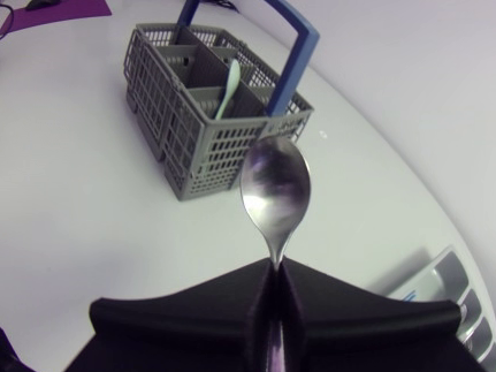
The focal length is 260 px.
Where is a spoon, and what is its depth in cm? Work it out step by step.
Location: (275, 176)
Endpoints: (275, 137), (275, 271)
Apparent span = 271 − 137 = 134 px
Physical span ≈ 5.1 cm
Depth = focal length × physical span / apparent span = 260 × 5.1 / 134 = 9.9 cm
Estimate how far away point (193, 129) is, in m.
0.210
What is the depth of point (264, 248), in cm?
29.3
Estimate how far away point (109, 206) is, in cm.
23.1
